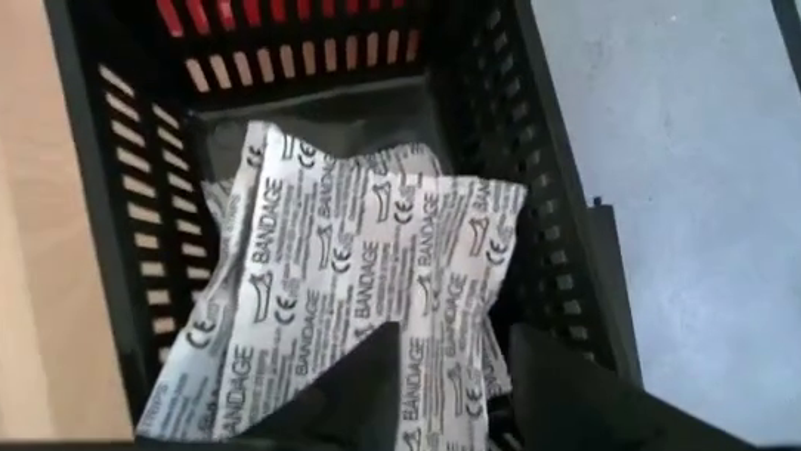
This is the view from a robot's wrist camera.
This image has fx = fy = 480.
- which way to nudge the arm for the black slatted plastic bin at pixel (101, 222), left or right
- Left, that's it.
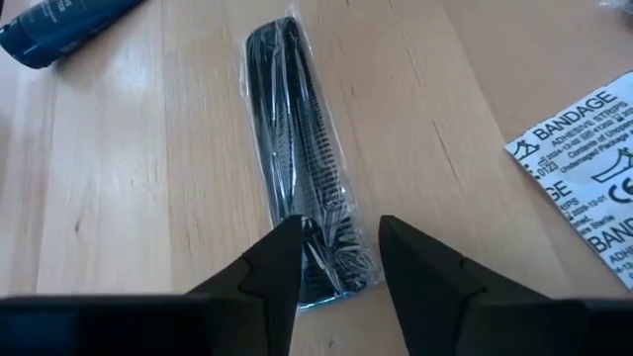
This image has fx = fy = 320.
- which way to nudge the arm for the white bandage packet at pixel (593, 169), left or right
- Right, that's it.
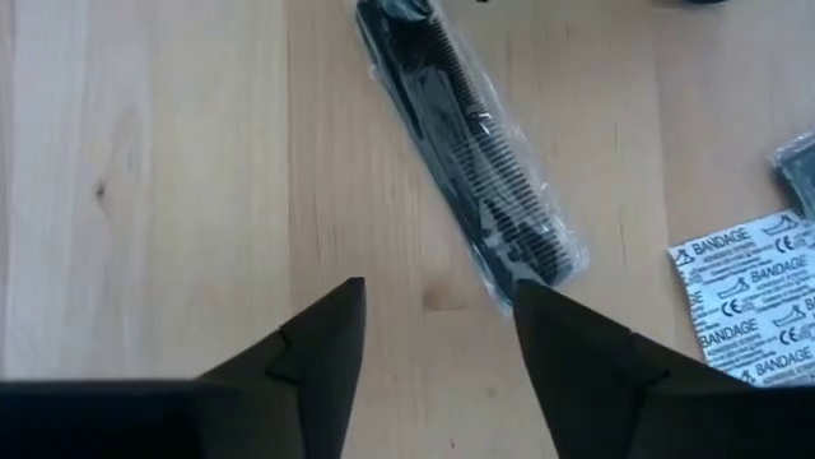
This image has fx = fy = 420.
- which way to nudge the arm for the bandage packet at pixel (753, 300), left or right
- Right, that's it.
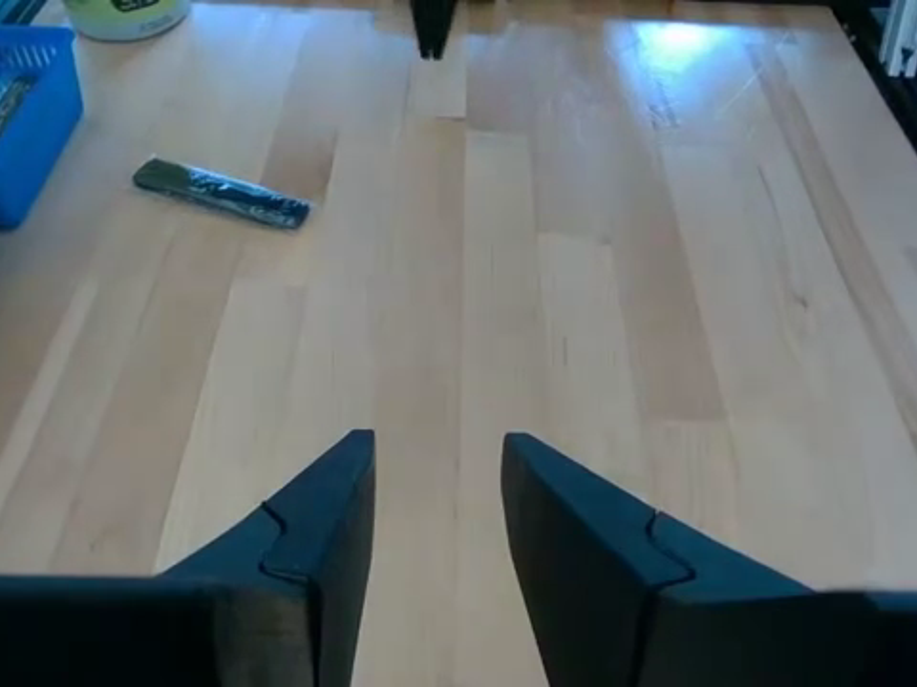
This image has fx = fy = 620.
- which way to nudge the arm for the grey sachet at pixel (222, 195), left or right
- Left, that's it.
